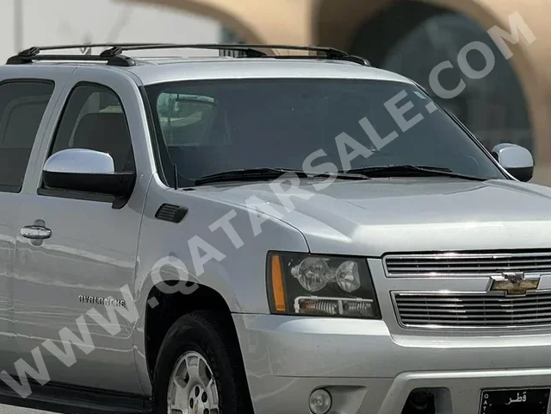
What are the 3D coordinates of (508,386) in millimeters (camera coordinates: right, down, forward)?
(929, 716, 8408)

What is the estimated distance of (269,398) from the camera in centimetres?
835

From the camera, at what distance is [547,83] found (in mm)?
56708

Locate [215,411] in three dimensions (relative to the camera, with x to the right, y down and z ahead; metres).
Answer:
(-0.24, 0.84, 8.61)

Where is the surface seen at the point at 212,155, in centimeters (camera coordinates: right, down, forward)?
(-28, -23, 939)

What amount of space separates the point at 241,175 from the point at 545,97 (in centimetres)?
4823

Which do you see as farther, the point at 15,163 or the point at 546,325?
the point at 15,163

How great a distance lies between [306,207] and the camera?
8648 mm

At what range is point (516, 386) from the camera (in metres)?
8.42

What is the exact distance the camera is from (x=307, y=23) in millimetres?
64299

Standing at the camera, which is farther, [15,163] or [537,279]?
[15,163]

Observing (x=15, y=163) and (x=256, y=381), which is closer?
(x=256, y=381)

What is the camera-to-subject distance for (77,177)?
9117mm

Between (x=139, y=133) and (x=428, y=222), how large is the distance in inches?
64.4

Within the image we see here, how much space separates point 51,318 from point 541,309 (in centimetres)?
233

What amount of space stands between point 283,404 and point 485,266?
98 centimetres

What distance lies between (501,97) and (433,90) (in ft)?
8.57

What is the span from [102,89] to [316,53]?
169cm

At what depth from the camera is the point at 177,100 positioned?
966cm

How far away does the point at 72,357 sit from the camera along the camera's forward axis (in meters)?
9.53

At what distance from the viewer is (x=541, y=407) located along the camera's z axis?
8564 mm
